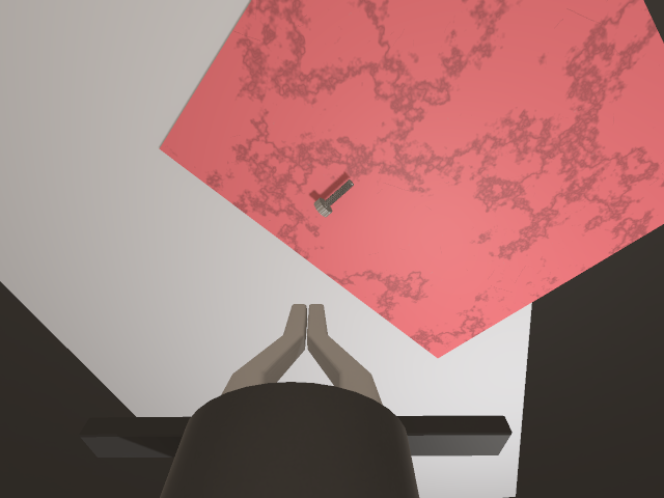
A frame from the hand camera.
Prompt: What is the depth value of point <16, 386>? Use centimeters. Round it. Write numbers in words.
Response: Two hundred three centimetres.

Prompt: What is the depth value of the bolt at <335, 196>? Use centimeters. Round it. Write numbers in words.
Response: Thirty-nine centimetres.

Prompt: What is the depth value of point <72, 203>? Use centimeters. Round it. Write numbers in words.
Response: Forty-two centimetres.

